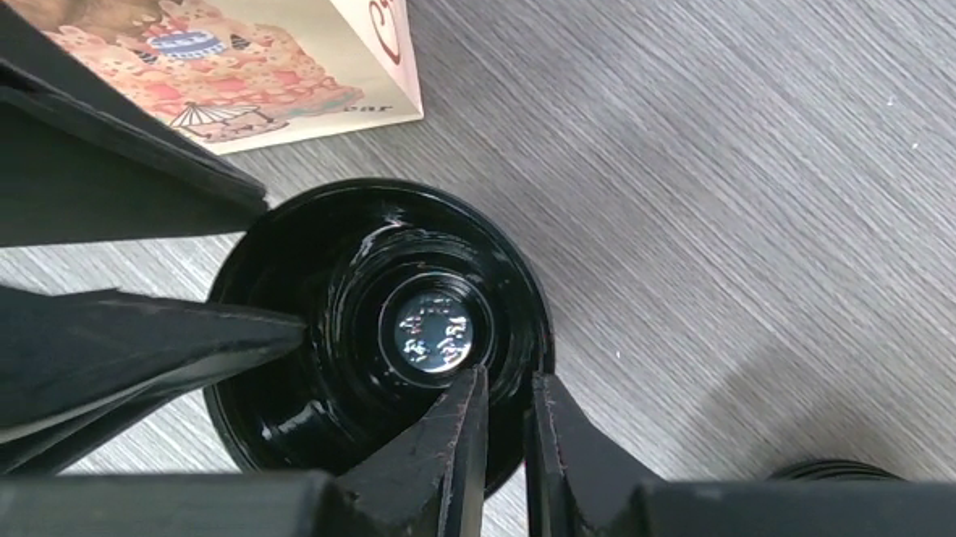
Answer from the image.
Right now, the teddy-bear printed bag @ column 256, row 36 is 12.7 centimeters from the gripper tips.
